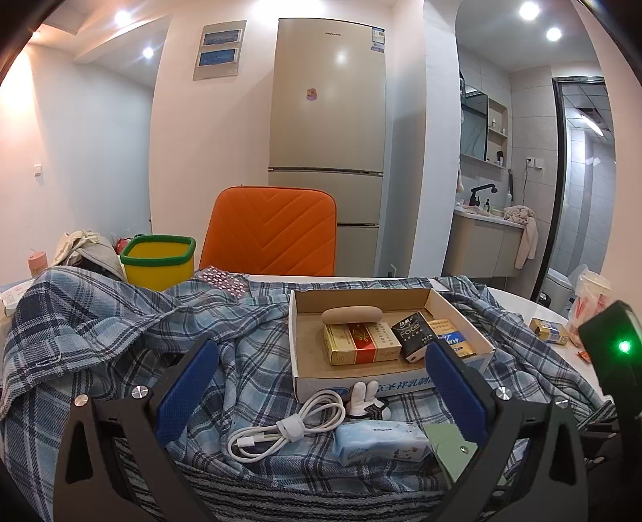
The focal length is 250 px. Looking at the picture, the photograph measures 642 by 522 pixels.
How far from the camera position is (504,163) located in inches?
61.30

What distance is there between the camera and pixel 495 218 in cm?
131.4

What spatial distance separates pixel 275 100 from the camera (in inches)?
35.03

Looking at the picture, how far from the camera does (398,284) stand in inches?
20.47

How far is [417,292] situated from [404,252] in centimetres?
108.5

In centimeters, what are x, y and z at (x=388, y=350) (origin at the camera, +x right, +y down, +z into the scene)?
(8.4, 10.1, 28.3)

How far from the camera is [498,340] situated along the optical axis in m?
0.31

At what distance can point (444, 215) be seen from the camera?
4.105ft

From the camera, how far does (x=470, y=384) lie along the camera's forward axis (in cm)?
6.8

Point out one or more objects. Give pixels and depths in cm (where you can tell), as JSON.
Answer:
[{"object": "orange chair", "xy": [273, 233], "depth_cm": 58.8}, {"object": "cardboard tray", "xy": [305, 386], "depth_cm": 21.0}, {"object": "blue tissue pack", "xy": [381, 440], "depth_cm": 15.0}, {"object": "blue plaid cloth", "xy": [241, 321], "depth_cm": 32.3}, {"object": "light green snap pouch", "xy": [450, 446]}, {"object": "white coiled cable", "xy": [289, 430]}]

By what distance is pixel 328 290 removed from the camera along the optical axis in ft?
1.26

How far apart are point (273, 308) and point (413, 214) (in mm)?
1160

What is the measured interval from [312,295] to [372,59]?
1165 millimetres

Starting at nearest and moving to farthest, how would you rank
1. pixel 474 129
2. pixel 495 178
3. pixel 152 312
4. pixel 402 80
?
pixel 152 312 < pixel 402 80 < pixel 474 129 < pixel 495 178

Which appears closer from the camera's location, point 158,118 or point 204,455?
point 204,455

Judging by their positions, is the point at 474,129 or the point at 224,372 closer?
the point at 224,372

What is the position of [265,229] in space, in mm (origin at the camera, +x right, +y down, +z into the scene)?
(-133, -94, 592)

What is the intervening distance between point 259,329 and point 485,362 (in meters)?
0.31
